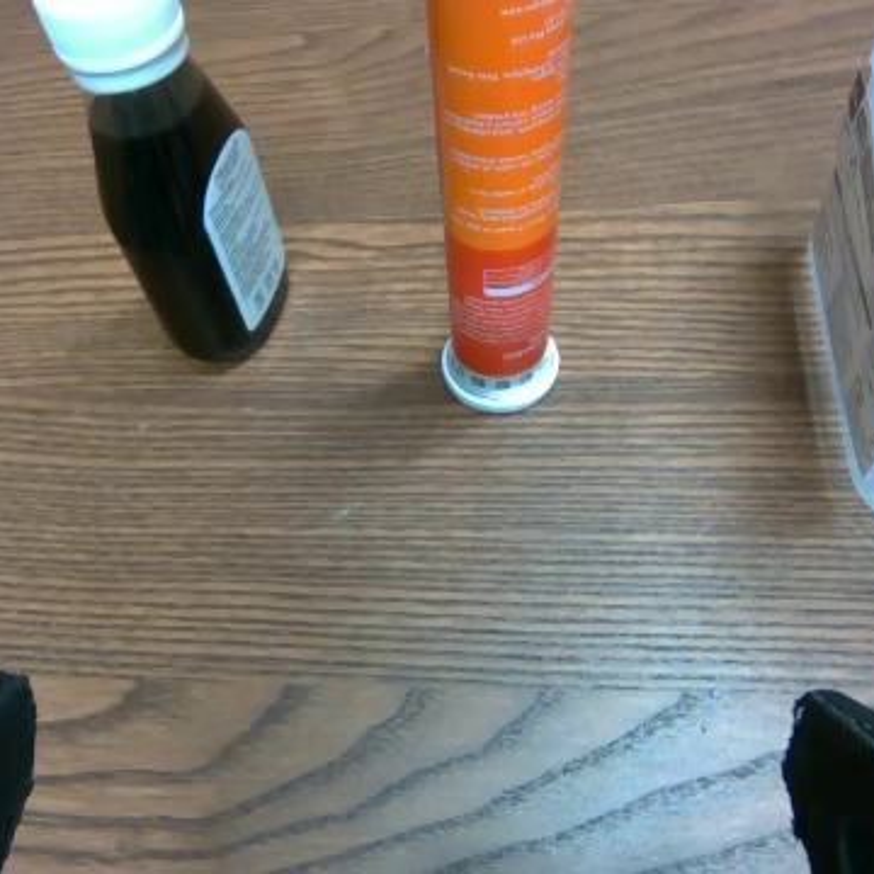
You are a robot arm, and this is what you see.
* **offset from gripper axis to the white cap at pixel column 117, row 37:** left: 6.2 cm, then up: 7.6 cm
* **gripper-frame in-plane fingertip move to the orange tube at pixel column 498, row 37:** right: 1.6 cm, then up: 7.5 cm
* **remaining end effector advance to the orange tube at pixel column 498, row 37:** 8.3 cm
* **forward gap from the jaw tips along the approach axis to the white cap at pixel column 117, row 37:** 11.8 cm
